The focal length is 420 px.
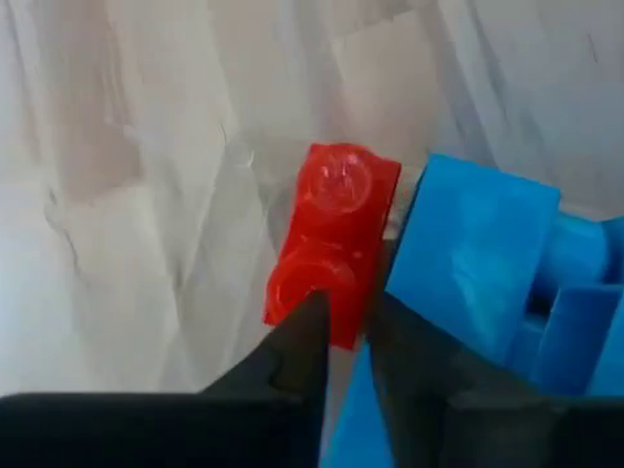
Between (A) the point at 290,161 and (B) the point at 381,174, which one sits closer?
(B) the point at 381,174

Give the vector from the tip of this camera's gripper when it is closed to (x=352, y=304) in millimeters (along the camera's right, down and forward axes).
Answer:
(0, -3, -5)

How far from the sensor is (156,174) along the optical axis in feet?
0.552

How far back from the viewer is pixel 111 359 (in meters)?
0.163

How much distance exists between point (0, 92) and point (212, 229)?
4.54 inches

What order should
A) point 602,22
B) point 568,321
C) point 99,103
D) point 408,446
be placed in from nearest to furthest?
point 408,446, point 568,321, point 602,22, point 99,103

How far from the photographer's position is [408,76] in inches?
6.22

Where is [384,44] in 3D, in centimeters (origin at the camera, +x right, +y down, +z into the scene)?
(2.8, -7.2, 16.1)

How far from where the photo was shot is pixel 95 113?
0.573 ft

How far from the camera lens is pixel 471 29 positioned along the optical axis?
0.156 meters

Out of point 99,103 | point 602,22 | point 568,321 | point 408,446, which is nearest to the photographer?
point 408,446

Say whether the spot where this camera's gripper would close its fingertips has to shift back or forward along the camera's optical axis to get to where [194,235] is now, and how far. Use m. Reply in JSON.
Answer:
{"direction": "forward", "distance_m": 0.054}

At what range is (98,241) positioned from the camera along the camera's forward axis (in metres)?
0.169

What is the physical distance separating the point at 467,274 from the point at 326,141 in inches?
3.20

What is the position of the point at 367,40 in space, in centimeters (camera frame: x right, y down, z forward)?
(2.1, -7.4, 16.2)

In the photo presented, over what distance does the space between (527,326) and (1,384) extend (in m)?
0.194

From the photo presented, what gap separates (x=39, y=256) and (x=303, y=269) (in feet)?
0.421

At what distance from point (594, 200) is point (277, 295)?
11.7 cm

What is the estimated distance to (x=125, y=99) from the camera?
0.569 ft

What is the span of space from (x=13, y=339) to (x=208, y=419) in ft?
0.586

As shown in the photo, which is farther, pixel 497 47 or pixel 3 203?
pixel 3 203

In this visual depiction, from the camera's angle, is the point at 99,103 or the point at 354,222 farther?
the point at 99,103

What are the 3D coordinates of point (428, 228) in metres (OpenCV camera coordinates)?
(0.029, -0.001, 0.103)

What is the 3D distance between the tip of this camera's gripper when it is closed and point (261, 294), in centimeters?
5.7

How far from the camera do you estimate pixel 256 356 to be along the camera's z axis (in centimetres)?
6.9

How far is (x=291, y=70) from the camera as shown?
165 mm

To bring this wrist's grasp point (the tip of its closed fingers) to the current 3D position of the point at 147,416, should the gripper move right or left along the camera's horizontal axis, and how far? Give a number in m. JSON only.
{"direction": "left", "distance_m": 0.024}
